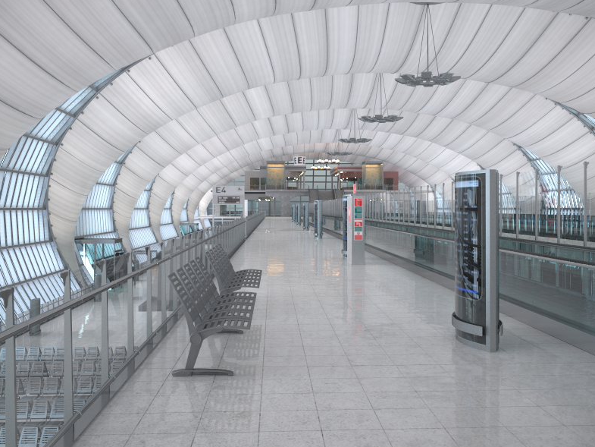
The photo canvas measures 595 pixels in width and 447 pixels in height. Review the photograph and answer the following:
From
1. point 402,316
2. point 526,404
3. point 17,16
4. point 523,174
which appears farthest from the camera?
point 17,16

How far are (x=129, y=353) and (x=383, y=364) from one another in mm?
2396

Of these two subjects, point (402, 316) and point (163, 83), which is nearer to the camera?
point (402, 316)

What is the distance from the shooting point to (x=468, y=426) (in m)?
4.59

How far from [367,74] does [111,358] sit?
58054 mm

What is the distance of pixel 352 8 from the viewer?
137ft

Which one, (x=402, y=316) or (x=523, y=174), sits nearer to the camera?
(x=402, y=316)

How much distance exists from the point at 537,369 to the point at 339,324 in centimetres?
297

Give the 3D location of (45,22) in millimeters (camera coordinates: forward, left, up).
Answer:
(26227, 9810, 7838)

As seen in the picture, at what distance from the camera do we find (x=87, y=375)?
5.05 metres

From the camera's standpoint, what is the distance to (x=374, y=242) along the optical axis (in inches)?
868

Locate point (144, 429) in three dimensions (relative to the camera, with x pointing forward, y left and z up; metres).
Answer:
(4.56, 1.02, -1.38)

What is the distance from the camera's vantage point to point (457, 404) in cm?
508

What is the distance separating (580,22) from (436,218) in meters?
29.3

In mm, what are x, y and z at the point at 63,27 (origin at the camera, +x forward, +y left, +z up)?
(26792, 9330, 7798)

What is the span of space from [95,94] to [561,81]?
32.4 meters

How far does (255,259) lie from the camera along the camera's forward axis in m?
19.4

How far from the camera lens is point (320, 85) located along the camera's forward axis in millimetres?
62458

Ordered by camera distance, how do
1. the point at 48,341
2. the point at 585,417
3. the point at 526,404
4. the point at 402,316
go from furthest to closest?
the point at 402,316
the point at 526,404
the point at 585,417
the point at 48,341

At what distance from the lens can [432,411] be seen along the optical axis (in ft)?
16.1

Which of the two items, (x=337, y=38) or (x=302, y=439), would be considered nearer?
(x=302, y=439)

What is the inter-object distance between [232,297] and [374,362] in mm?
2052

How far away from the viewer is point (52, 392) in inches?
168
